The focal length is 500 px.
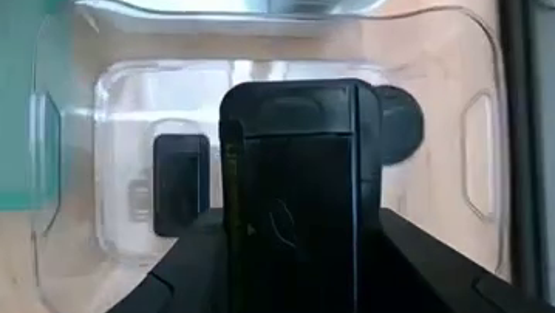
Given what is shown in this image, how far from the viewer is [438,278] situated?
7.6 cm

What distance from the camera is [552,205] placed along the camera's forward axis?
1.378 ft

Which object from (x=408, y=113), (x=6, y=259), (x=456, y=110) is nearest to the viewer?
(x=408, y=113)

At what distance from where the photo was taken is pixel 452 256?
0.08 meters

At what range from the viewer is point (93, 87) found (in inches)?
13.90

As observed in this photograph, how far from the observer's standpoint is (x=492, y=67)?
41.3cm

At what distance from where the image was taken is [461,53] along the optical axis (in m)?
0.41

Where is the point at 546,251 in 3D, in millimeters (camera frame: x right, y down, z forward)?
(212, 75, 407)

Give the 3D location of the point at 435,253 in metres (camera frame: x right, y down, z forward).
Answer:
(0.026, 0.016, 0.085)

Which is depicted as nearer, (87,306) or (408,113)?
(408,113)

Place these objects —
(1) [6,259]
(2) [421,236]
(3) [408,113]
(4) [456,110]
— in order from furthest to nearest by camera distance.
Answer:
1. (4) [456,110]
2. (1) [6,259]
3. (3) [408,113]
4. (2) [421,236]

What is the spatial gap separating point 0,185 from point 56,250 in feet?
0.20

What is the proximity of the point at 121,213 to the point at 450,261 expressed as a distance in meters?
0.31

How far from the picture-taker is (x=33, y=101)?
1.126 ft

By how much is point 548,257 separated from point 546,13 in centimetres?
20.0

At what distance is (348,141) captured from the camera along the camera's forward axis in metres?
0.10

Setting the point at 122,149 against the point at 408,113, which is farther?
the point at 122,149

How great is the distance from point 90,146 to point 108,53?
0.225ft

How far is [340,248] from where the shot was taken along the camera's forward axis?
3.75 inches

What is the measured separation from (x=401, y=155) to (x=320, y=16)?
105 millimetres

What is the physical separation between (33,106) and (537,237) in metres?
0.39

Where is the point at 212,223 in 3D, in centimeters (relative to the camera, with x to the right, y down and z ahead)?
(-1.3, 1.3, 9.7)
